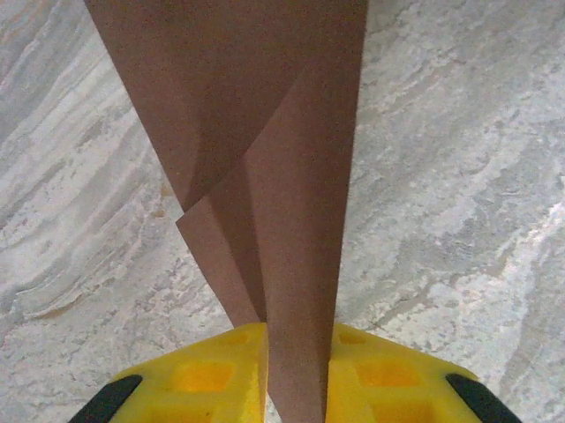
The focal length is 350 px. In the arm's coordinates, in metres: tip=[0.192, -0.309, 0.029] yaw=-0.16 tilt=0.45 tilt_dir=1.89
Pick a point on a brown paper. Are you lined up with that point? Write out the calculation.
Brown paper: at (242, 87)
Spot straight below the gripper: (298, 328)
Offset right in the image ~ -0.017 m
Offset up in the image ~ 0.071 m
Image right, in the arm's axes = (cos(yaw), sin(yaw)) = (cos(-0.16), sin(-0.16)) = (0.987, -0.159)
Image up, in the arm's axes = (-sin(yaw), cos(yaw)) = (0.159, 0.987)
Move = offset right * image right + offset up * image up = -0.017 * (0.987, -0.159) + 0.071 * (0.159, 0.987) = (-0.005, 0.073) m
New position = tip + move = (0.192, -0.309) + (-0.005, 0.073) = (0.187, -0.236) m
Distance to move = sqrt((-0.005)**2 + 0.073**2) = 0.073 m
Lined up (within 0.02 m)? 0.073 >= 0.02, so no
